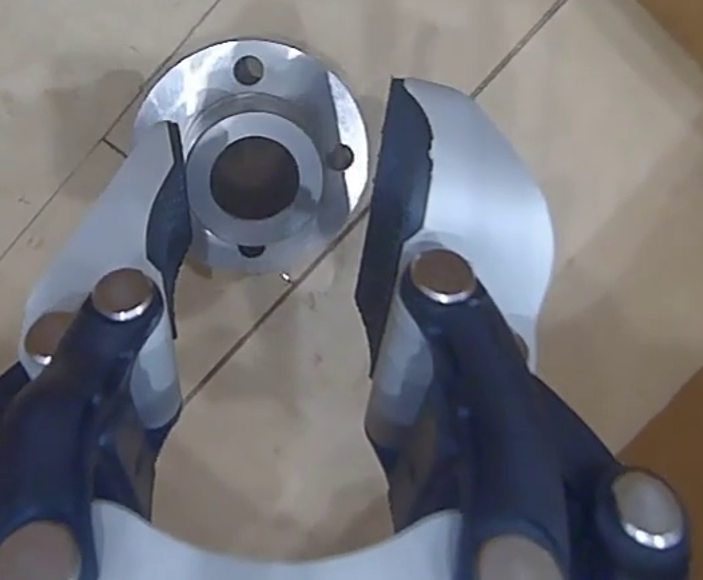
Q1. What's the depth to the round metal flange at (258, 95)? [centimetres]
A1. 13.8 centimetres.

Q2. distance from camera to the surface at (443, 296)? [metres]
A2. 0.088 metres.

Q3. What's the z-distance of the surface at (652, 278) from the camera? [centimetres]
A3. 18.8 centimetres.

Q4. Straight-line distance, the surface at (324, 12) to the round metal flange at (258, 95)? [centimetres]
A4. 2.5 centimetres.

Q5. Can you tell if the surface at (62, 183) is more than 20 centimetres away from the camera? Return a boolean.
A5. False

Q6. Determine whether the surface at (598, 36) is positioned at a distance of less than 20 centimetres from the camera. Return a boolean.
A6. True

